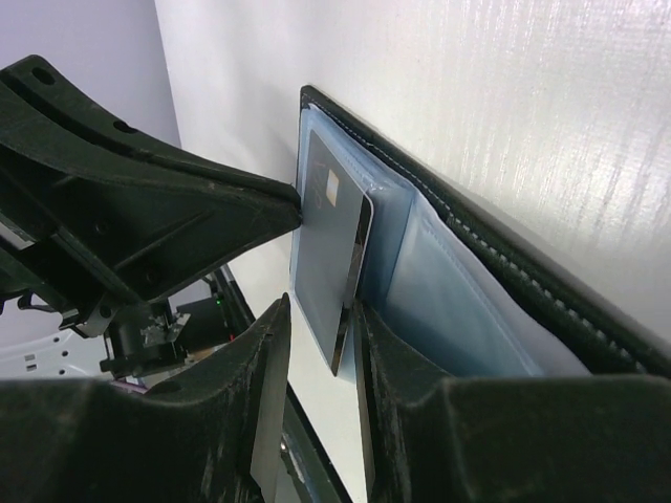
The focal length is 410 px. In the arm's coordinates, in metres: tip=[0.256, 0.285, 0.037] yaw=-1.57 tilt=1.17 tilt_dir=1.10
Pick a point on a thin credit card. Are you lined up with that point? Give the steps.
Thin credit card: at (337, 204)
Going straight down, the gripper lands at: (338, 303)
Error right in the image ≈ -0.004 m
Error up in the image ≈ 0.037 m
Image right, in the arm's axes = (cos(yaw), sin(yaw)) = (cos(-1.57), sin(-1.57)) = (0.001, -1.000)
Image up, in the arm's axes = (-sin(yaw), cos(yaw)) = (1.000, 0.001)
Move = error right × image right + error up × image up = -0.004 × (0.001, -1.000) + 0.037 × (1.000, 0.001) = (0.037, 0.004) m
Target = tip + move = (0.256, 0.285) + (0.037, 0.004) = (0.293, 0.289) m
Distance to move = √(0.037² + 0.004²) = 0.037 m
Lined up (within 0.02 m)? 0.037 ≥ 0.02, so no
